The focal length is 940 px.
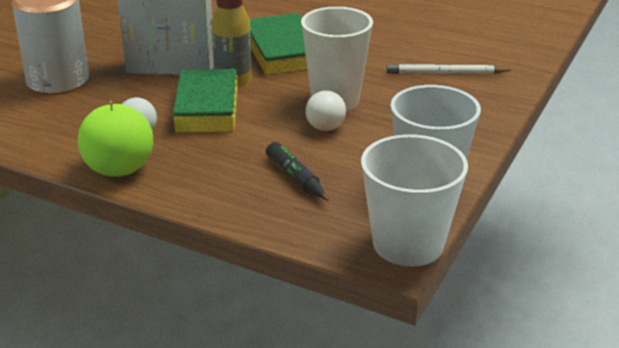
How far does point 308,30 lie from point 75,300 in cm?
95.3

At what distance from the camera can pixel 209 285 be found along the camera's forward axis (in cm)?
178.9

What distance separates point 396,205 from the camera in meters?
0.780

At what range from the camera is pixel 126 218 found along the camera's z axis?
907 mm

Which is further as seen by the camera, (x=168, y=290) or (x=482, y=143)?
(x=168, y=290)

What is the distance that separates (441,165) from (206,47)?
0.382m

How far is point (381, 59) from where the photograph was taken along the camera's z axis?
3.788 feet

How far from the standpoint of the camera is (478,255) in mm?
1869

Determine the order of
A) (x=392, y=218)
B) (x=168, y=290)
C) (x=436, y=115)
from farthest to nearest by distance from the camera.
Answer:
(x=168, y=290), (x=436, y=115), (x=392, y=218)

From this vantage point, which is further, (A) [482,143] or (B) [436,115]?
(A) [482,143]

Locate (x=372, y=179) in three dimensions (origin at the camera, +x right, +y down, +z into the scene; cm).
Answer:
(5.2, 0.5, 78.2)

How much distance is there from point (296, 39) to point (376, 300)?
43.9 centimetres

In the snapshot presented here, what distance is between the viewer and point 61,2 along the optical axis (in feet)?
3.384

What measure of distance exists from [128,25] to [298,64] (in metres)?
0.207

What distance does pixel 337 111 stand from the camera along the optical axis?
98.9 cm

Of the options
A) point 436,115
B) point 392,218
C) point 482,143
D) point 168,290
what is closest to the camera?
point 392,218

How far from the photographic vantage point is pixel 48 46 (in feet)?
3.419

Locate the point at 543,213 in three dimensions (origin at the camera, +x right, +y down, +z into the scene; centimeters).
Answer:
(48.8, 8.3, 198.6)

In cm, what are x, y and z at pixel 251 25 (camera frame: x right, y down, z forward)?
(-7.3, -18.7, 117.8)

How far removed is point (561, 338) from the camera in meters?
1.678

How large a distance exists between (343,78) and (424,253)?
27.3cm

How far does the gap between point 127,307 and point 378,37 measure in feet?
2.623
